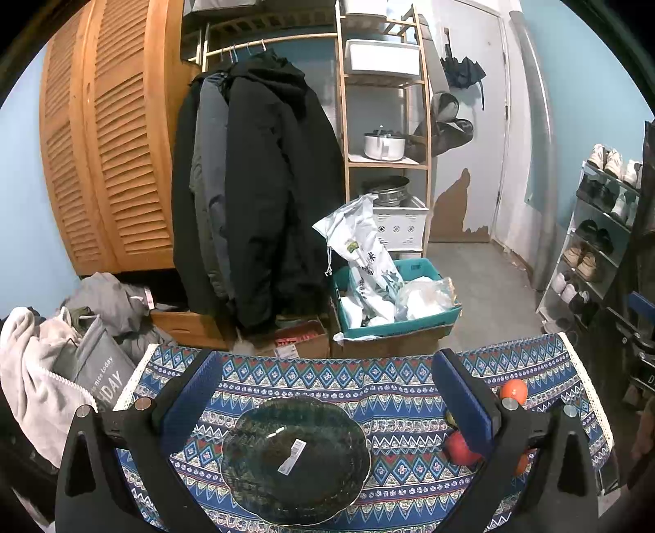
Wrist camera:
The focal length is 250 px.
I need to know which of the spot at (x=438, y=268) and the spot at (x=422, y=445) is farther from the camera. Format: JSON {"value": "spot at (x=438, y=268)"}
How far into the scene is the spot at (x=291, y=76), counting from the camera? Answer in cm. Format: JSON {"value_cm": 53.2}
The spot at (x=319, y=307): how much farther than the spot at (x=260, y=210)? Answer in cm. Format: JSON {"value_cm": 26.3}
